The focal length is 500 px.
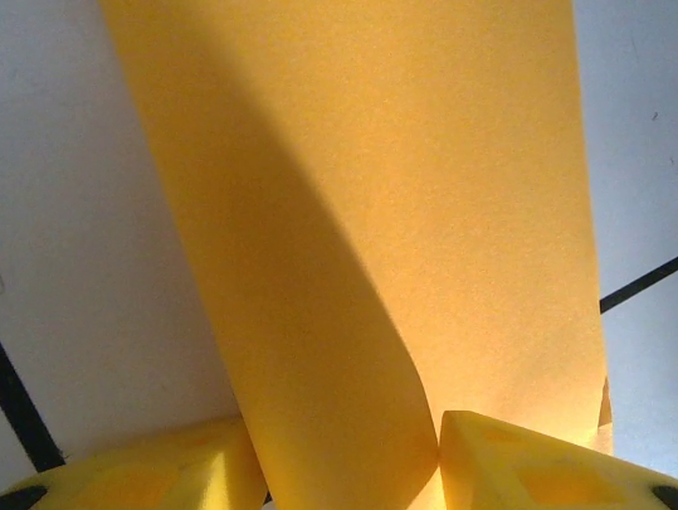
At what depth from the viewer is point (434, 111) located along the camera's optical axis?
92 mm

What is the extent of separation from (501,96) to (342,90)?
0.115 ft

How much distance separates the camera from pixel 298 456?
89 millimetres

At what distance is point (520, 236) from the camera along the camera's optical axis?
107 millimetres

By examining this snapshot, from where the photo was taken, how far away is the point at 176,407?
3.32 inches

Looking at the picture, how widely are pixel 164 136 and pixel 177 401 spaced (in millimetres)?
44

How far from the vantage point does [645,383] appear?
13.8 centimetres

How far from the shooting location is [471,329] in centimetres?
10.5

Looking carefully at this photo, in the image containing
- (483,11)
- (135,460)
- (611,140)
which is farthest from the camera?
(611,140)

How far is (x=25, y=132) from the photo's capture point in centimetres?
6.8

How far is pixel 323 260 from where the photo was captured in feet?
0.28

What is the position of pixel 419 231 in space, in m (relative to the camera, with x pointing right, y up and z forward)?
(0.015, 0.005, 0.095)

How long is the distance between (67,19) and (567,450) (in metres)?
0.10

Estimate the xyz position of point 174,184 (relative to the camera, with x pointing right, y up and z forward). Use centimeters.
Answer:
(-2.5, 1.1, 7.6)

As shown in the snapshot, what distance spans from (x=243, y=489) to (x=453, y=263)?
0.06m

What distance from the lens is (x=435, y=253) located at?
97 millimetres

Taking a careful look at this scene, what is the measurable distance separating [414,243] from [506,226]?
0.02 meters

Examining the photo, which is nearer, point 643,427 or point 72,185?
point 72,185

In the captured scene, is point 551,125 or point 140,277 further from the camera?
point 551,125

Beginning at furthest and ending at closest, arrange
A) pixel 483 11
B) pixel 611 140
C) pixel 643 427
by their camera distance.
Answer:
pixel 643 427 → pixel 611 140 → pixel 483 11

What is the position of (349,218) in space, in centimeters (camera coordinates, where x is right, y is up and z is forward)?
(0.2, 0.6, 8.7)

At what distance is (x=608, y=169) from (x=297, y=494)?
0.10 m

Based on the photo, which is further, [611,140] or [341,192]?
[611,140]
